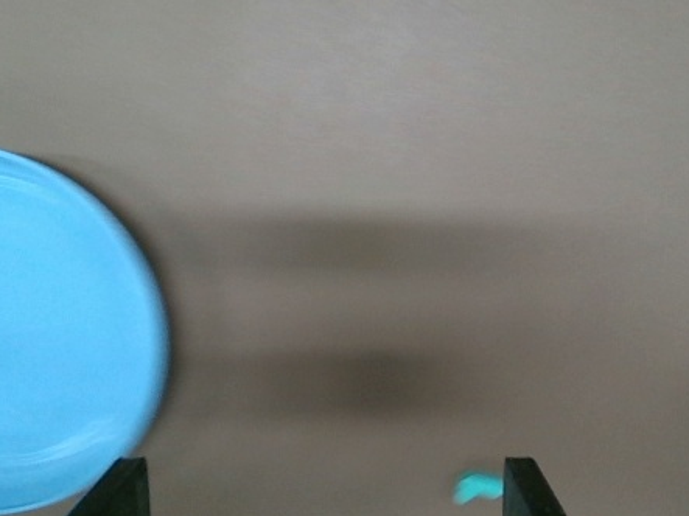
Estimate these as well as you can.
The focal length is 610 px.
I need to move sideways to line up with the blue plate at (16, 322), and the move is eighteen centimetres to the left.
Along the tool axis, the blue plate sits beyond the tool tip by sixteen centimetres.
